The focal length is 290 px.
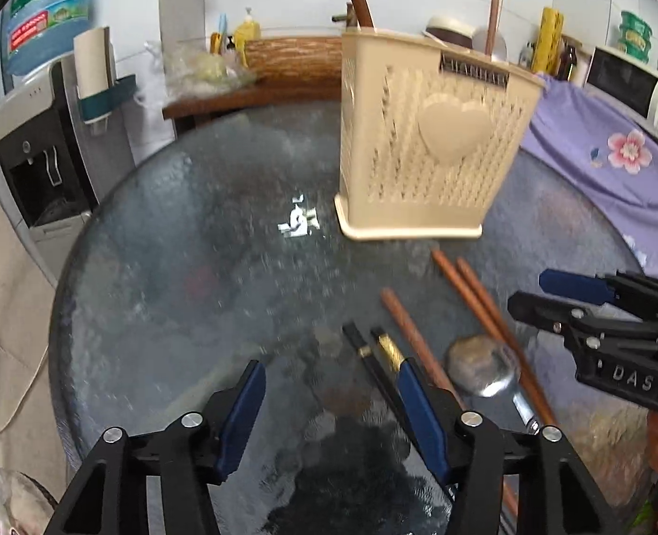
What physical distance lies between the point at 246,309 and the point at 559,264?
300 millimetres

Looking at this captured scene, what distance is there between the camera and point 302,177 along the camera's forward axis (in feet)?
0.982

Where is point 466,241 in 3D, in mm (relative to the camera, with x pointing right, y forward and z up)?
(123, 239, 25)

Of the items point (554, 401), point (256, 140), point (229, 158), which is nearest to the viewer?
point (554, 401)

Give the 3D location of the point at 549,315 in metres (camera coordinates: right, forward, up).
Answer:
(0.115, 0.117, -0.023)

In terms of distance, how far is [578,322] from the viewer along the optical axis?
0.314 ft

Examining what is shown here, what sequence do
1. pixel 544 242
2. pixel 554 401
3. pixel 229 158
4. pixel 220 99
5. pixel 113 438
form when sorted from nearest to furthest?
pixel 113 438
pixel 554 401
pixel 544 242
pixel 229 158
pixel 220 99

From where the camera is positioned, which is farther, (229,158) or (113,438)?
(229,158)

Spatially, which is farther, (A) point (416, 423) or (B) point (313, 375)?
(B) point (313, 375)

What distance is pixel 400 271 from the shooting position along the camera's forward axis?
20.9 cm

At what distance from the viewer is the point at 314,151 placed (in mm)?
348

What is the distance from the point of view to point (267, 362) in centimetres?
15.6

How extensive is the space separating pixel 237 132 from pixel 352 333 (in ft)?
1.243

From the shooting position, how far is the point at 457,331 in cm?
17.4

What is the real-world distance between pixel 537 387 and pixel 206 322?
0.218 metres

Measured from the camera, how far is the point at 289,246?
0.730ft

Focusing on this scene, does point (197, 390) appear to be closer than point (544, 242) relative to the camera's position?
Yes

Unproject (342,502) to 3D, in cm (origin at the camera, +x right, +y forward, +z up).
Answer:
(0.6, 10.4, -11.1)

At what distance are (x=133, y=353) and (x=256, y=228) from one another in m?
0.139

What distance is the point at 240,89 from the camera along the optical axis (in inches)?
25.42

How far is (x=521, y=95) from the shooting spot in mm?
139

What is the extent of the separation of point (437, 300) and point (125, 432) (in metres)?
0.192

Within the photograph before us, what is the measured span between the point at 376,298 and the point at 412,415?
10.6cm
